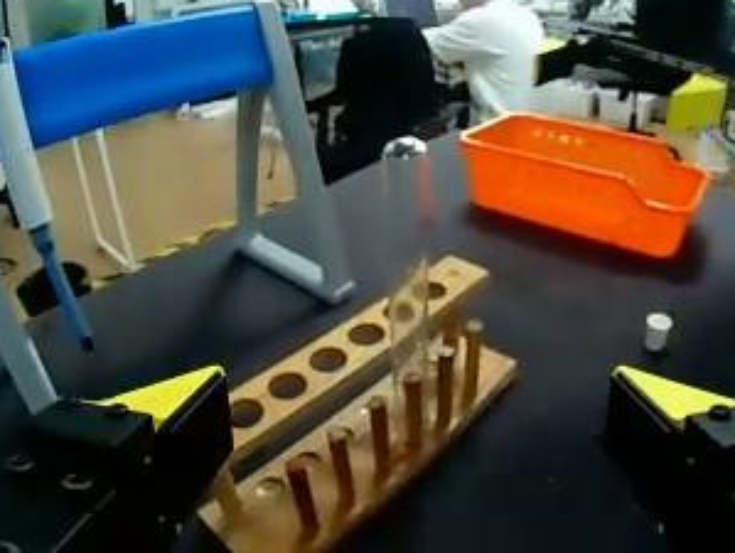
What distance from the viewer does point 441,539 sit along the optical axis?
0.28 meters

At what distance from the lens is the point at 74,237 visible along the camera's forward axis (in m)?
2.38

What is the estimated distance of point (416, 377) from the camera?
30.0 centimetres

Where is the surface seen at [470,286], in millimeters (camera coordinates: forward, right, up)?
(352, 70, -8)

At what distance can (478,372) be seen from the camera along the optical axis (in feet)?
1.14

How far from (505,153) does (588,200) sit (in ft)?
0.36

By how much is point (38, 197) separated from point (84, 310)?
0.822ft

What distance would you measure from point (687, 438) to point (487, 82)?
196.9 centimetres

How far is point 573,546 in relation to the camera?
25.9 centimetres

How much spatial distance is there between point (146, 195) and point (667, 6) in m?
2.92

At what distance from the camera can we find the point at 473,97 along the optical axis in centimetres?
193.0

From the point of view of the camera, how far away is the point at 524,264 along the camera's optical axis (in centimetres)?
52.3

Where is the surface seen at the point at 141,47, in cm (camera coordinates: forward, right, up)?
(32.8, -16.9, 15.8)

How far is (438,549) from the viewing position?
0.894ft

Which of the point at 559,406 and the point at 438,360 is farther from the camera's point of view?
the point at 559,406

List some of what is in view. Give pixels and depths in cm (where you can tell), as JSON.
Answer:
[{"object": "rack", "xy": [352, 419]}, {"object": "tray", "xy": [583, 178], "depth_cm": 51.3}]

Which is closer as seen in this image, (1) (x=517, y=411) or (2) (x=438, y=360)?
(2) (x=438, y=360)
